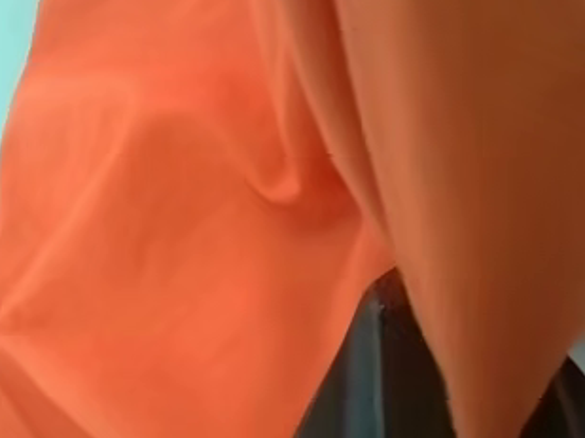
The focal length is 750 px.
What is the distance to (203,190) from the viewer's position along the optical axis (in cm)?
11.1

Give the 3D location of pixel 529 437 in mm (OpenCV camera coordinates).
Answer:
(20, 19, 62)

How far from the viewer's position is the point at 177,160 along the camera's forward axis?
0.114 meters

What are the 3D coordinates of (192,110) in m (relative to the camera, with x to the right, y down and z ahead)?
(-0.015, -0.017, 0.116)

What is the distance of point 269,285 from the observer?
0.103 metres

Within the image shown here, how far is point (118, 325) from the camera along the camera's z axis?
10.8cm

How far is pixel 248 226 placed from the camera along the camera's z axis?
10.7 centimetres

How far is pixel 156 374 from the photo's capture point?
102mm

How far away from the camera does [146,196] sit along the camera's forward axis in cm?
11.4

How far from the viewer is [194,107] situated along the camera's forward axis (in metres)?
0.117

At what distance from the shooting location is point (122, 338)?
0.350 ft
